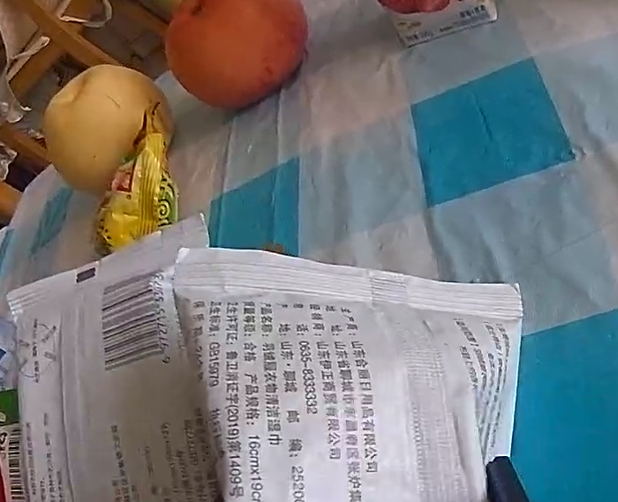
Find the distance between the red apple at 237,39 and the camera. Use centimetres. Tell me briefly.
It's 25.5 cm away.

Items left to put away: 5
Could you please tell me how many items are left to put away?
5 items

Is point 95,120 more than 16 cm from where the picture was taken?
Yes.

Which is at less depth: point 543,366 or the yellow wrapper at 138,193? Tell me briefly.
That's point 543,366.

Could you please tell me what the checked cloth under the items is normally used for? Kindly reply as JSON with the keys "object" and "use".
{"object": "tablecloth", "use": "covering and protecting a table"}

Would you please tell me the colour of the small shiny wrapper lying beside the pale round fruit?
The small shiny wrapper is mainly yellow.

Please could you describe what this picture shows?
Printed packets lie in the foreground on a covered table, with a small wrapped item and some round fruit behind them.

